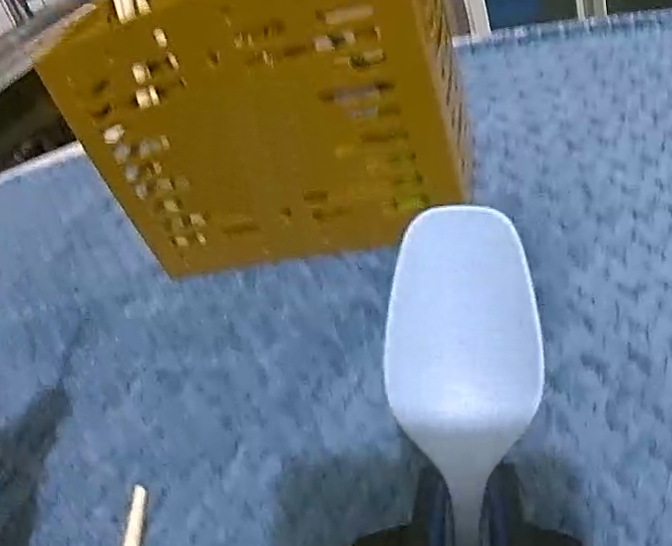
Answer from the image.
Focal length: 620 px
For the holder at (271, 94) and the pale blue spoon at (466, 325), whose distance to the camera is larger?
Looks like the holder.
Can you tell how far pixel (384, 8) is from the camera? Use m. Round it.
Looks like 0.19 m.
Tell me the distance from the viewpoint to pixel (662, 207). Use m. Round it.
Estimated at 0.22 m.
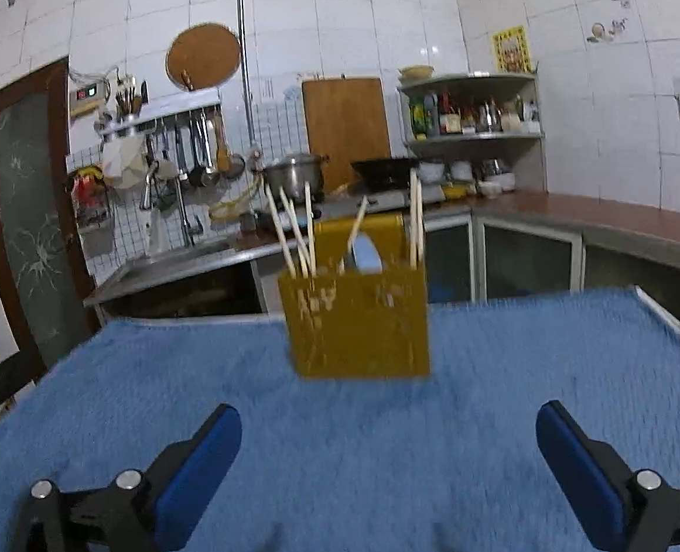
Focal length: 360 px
For the holder at (359, 324) and pixel (271, 487), whose distance to the camera is larger?
Looks like the holder at (359, 324).
Can you tell how far the pale blue spoon at (365, 257) is from the camera? Use m. Round it.
Looks like 0.40 m.
Tell me the distance from the viewpoint to the towel at (561, 383). Use m. Round it.
Estimated at 0.31 m.
